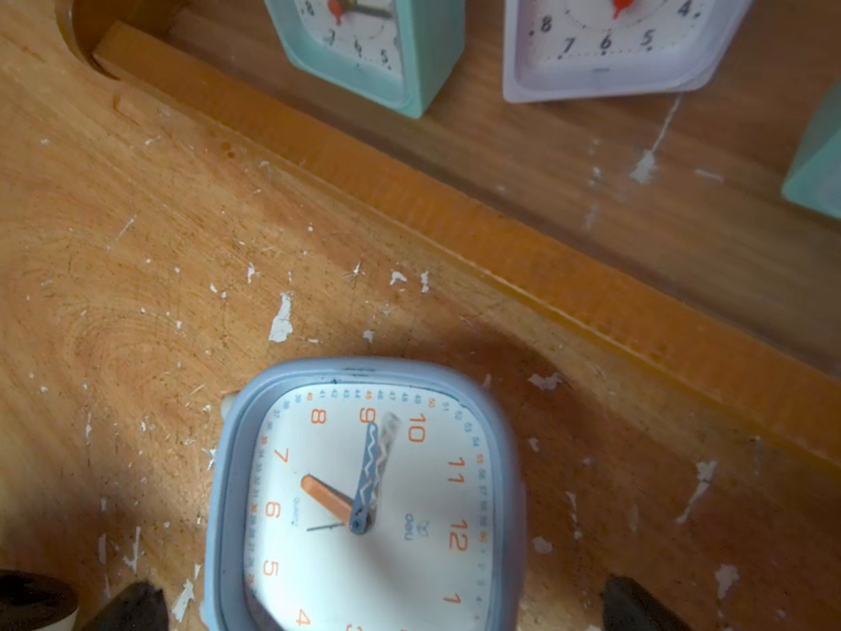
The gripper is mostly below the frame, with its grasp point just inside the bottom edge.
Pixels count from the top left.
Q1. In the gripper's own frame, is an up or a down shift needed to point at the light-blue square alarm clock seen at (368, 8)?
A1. In the gripper's own frame, the vertical direction toward the light-blue square alarm clock seen at (368, 8) is up.

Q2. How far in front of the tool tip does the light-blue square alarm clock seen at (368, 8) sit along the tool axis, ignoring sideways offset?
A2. The light-blue square alarm clock seen at (368, 8) is 9.4 centimetres ahead.

